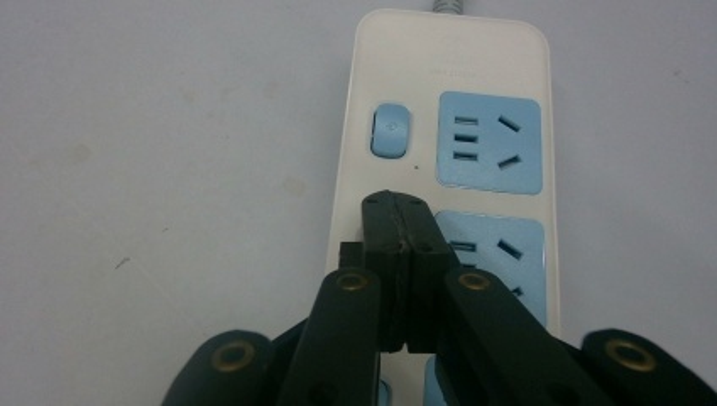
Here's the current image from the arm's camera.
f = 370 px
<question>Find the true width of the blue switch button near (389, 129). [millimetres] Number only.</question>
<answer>12</answer>
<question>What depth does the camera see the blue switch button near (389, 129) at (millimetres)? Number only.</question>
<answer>120</answer>
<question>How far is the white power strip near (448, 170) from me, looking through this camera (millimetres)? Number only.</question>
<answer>118</answer>
